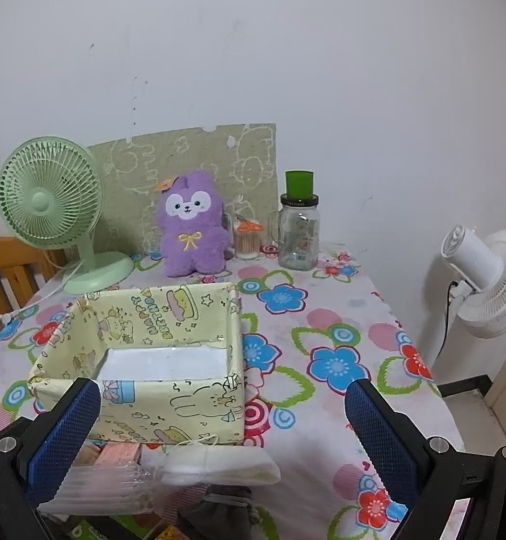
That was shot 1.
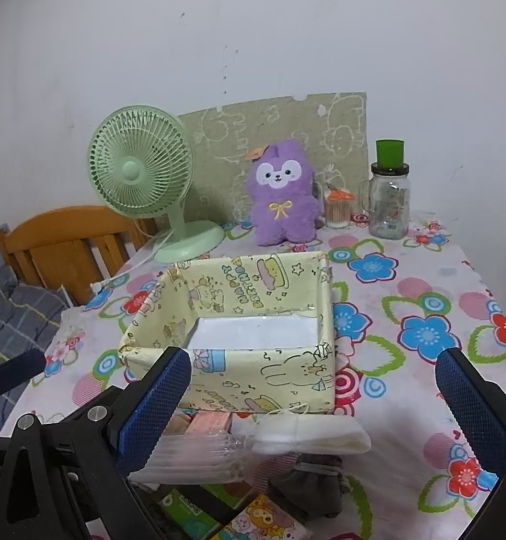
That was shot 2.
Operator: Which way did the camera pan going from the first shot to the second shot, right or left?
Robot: Left
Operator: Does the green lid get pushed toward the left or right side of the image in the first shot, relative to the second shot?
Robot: Left
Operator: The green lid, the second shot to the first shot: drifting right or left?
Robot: Left
